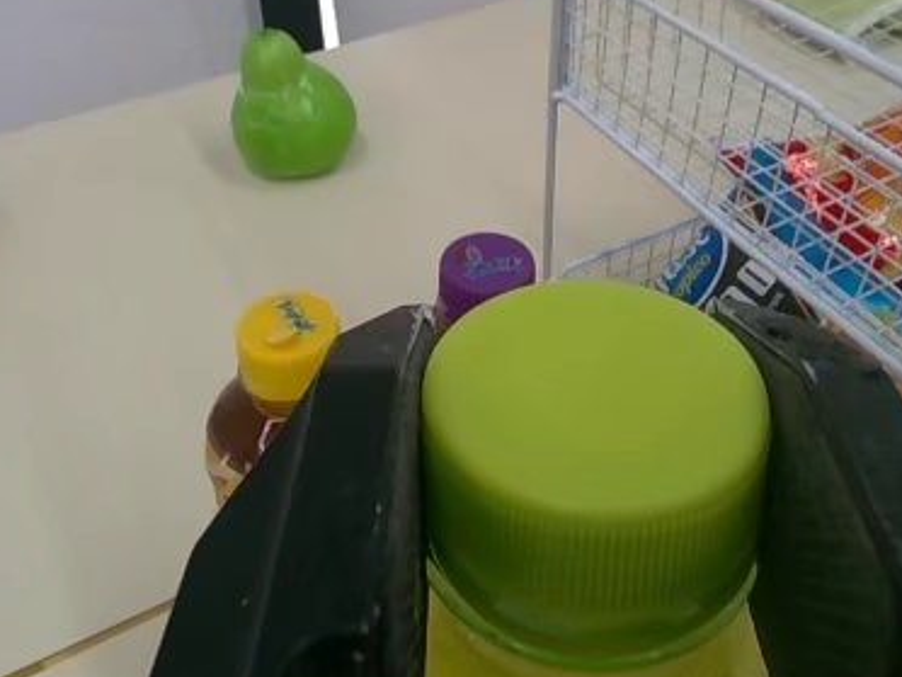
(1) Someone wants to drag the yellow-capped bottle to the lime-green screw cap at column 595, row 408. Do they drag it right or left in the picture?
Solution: right
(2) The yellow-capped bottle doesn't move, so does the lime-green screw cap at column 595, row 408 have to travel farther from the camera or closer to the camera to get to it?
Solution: farther
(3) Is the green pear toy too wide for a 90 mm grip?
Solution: no
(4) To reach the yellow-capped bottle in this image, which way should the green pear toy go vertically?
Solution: down
